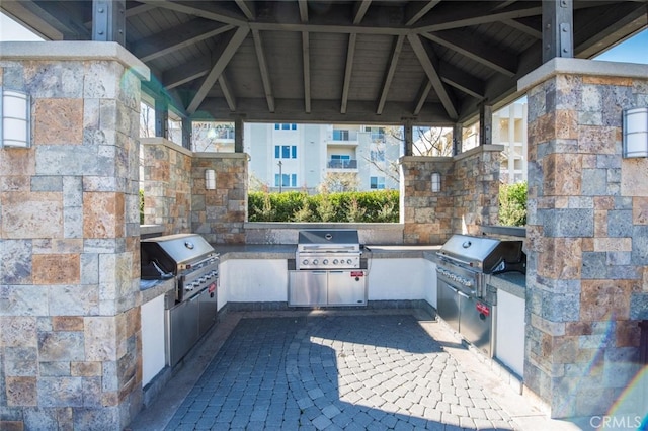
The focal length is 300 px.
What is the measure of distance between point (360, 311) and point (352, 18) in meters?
4.21

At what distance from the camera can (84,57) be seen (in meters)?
2.14

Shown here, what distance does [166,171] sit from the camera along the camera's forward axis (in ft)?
15.9

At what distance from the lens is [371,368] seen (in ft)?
10.1

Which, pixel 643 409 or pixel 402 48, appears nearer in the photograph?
pixel 643 409

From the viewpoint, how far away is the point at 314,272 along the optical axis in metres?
4.71

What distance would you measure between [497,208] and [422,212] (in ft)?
4.34

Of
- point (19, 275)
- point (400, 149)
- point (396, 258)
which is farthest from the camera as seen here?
point (400, 149)

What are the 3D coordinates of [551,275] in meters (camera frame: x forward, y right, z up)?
(2.32, 1.74, -0.46)

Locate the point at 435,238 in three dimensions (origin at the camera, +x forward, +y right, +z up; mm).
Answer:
(6039, 2226, -453)

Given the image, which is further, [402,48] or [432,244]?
[432,244]

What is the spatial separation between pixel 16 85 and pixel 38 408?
231cm

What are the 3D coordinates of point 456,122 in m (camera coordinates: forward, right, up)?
(6.02, 2.62, 1.84)

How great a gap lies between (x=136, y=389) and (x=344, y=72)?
513cm

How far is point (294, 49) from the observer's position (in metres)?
4.84

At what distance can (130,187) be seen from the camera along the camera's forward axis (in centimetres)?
235

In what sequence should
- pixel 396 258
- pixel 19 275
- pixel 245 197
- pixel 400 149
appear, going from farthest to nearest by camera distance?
pixel 400 149 → pixel 245 197 → pixel 396 258 → pixel 19 275

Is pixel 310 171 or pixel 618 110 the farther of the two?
pixel 310 171

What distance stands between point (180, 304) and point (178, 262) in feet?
1.41

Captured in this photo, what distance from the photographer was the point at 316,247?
4617mm

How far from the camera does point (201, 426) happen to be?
2.27 metres

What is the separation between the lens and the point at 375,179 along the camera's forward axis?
17.7m

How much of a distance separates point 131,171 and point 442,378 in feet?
10.8
